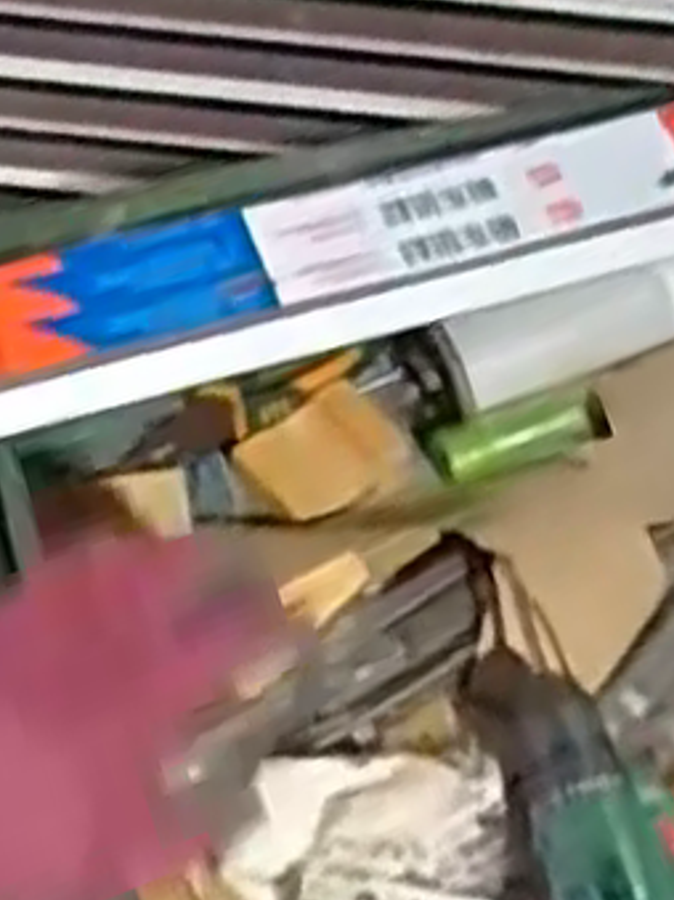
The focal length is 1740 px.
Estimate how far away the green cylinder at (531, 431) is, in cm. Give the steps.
Edges: (430, 463), (605, 409)
Physical size ≈ 10.0 cm
Apparent size = sqrt((605 - 430)^2 + (463 - 409)^2) = 183 px
Distance from the camera = focal length * physical size / apparent size = 1740 * 10.0 / 183 = 95.1 cm
